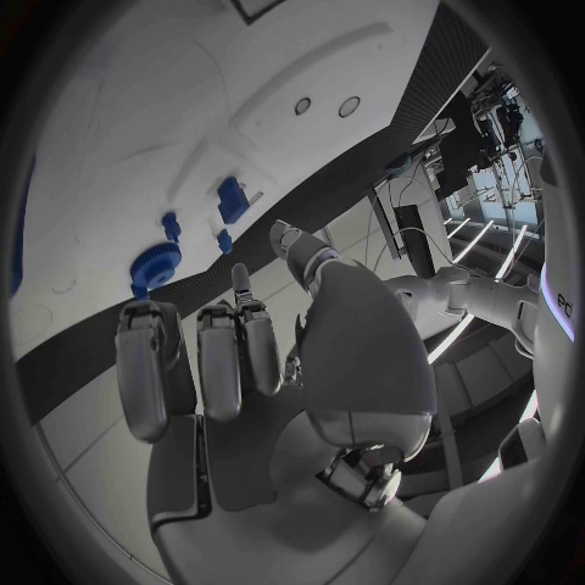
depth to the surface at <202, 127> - 68 millimeters
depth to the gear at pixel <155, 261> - 137 millimeters
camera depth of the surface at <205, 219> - 161 millimeters
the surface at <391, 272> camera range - 1285 millimeters
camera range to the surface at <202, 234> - 189 millimeters
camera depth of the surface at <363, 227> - 1243 millimeters
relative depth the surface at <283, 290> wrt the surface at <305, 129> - 1594 millimeters
